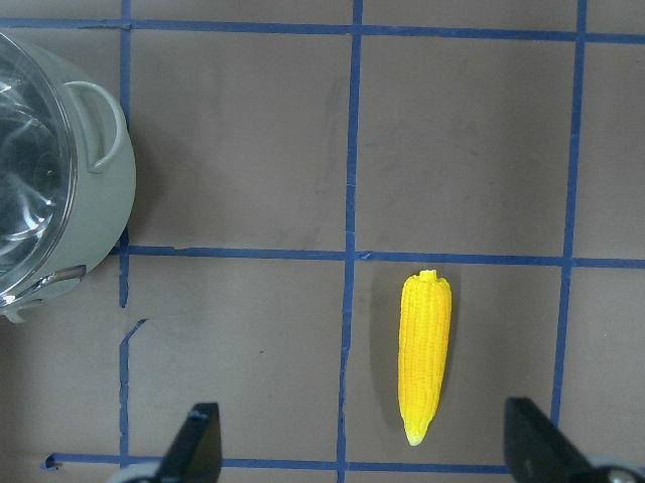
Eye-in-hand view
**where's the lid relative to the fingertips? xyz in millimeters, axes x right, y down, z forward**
[-288, -151, 288]

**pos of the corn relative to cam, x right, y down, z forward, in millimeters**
[102, 54, 464]

